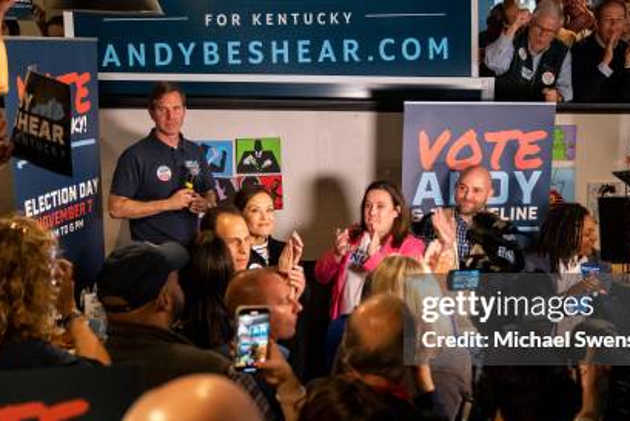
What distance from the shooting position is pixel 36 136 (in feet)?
12.3

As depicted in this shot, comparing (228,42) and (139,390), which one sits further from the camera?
(228,42)

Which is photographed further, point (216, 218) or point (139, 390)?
point (216, 218)

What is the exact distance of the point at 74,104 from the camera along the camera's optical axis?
4.71m

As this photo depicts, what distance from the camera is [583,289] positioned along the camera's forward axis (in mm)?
4045

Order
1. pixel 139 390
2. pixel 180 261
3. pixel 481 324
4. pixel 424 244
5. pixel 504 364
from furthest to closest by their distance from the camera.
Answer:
pixel 424 244, pixel 481 324, pixel 180 261, pixel 504 364, pixel 139 390

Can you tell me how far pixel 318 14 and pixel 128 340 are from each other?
120 inches

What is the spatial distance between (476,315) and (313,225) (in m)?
1.56

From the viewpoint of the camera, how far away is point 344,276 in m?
4.33

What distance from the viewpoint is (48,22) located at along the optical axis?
6411 mm

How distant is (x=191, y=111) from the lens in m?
5.16

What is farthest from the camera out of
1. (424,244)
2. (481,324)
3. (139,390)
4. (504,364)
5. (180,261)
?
(424,244)

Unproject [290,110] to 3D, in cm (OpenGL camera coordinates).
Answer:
(-13, 55, -516)

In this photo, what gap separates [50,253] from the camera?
222 cm

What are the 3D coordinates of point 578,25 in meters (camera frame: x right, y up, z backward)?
(2.22, 1.56, -7.93)

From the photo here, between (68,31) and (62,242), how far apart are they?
48.2 inches

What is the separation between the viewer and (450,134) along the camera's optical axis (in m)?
4.83

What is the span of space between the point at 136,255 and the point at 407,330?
75 centimetres

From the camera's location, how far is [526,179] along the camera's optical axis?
192 inches

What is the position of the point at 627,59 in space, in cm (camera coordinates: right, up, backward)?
(203, 98, -611)

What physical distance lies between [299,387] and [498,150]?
268cm

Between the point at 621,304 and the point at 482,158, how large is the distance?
1688mm

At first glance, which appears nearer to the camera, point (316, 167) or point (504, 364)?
point (504, 364)
